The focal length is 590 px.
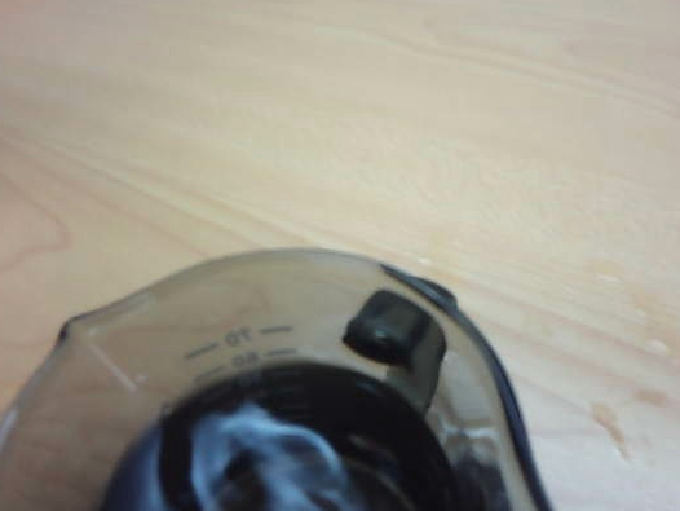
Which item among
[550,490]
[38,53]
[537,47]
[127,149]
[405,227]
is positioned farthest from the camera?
[38,53]

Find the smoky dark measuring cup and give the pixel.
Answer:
(266, 317)

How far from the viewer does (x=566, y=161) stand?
7.76 inches

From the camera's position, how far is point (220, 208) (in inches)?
7.57

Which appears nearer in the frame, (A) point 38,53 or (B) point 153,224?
(B) point 153,224

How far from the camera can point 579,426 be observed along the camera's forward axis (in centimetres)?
12.9

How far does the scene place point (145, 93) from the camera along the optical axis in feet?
0.82

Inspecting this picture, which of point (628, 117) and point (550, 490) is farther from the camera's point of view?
point (628, 117)

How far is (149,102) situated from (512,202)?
0.504 feet

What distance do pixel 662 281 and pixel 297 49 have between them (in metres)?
0.19

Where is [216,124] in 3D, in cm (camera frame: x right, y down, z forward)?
(-4.8, -5.1, 22.9)

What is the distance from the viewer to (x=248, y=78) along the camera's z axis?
25.5 centimetres

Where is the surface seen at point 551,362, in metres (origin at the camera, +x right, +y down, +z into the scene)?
(0.051, 0.026, 0.141)

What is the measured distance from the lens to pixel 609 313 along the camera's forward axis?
15.0 centimetres

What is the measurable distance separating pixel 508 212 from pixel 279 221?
0.07m

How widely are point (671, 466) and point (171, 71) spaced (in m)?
0.24

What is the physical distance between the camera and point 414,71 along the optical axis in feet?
0.82

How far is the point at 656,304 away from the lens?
15.1 centimetres
